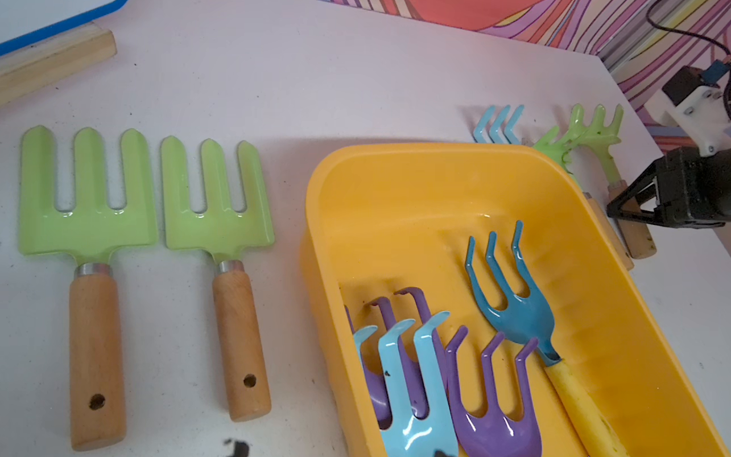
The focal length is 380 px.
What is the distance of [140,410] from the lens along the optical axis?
185 millimetres

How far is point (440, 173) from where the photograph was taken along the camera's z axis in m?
0.302

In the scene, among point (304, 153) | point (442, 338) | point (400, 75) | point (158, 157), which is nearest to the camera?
point (158, 157)

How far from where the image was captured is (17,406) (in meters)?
0.164

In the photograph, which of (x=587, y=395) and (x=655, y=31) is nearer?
(x=587, y=395)

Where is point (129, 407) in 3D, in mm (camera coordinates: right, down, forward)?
(-124, 87, 183)

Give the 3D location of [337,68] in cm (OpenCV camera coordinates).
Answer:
(-3.0, -14.7, 39.3)

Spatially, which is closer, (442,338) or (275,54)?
(442,338)

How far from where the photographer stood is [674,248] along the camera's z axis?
505 mm

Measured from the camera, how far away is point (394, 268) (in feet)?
0.979

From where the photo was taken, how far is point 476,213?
0.362 m

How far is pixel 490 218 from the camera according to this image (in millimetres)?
368

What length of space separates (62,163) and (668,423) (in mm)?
442

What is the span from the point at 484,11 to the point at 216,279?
0.536 meters

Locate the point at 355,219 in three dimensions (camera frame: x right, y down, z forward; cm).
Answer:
(-0.9, -0.5, 29.5)

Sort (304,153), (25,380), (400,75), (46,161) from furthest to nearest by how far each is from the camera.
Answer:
(400,75) > (304,153) > (46,161) > (25,380)

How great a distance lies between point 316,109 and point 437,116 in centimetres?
14.2

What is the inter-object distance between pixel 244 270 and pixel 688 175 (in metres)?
0.426

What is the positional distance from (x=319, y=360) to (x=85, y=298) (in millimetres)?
136

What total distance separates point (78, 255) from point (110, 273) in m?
0.027

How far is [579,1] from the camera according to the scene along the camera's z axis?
62.8cm

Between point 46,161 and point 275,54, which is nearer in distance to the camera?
point 46,161

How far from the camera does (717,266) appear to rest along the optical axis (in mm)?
533
